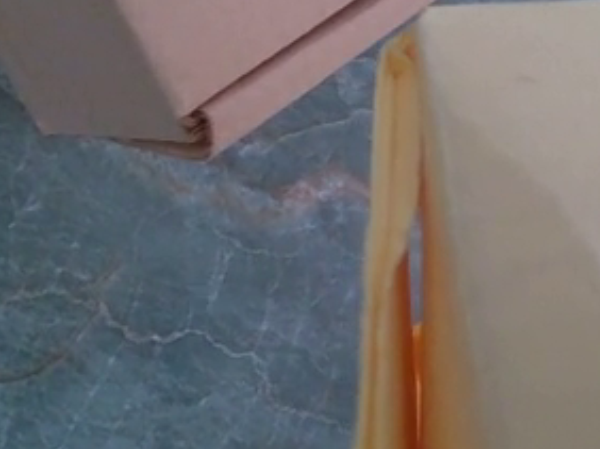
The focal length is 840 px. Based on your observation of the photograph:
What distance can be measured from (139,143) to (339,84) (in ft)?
0.22

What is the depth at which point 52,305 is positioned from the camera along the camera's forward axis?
5.82 inches

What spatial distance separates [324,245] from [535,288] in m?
0.12

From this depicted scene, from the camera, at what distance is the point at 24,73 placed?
0.436 ft

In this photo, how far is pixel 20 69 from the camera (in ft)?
0.44

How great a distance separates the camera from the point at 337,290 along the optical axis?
0.19 m

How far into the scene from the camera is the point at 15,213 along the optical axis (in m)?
0.14

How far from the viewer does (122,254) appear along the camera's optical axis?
15.6 cm

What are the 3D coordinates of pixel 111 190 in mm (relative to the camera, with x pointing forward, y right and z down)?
(153, -32, -6)

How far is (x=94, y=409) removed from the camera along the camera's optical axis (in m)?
0.15

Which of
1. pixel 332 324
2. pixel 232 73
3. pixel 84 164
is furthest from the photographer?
pixel 332 324

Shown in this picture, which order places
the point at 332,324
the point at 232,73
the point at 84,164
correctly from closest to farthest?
the point at 232,73
the point at 84,164
the point at 332,324

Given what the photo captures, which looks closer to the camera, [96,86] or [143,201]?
[96,86]

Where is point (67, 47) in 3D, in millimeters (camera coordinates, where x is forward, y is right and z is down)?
(119, -31, -24)

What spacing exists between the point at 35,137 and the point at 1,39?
0.058ft

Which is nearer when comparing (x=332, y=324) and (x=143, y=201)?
(x=143, y=201)

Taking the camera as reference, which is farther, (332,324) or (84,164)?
(332,324)

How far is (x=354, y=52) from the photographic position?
0.13 m

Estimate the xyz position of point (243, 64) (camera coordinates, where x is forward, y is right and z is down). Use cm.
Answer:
(11.7, -0.7, -2.2)

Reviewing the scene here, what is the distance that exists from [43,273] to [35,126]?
24 mm

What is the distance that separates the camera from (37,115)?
14.1cm

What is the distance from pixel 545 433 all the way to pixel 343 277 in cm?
13.3
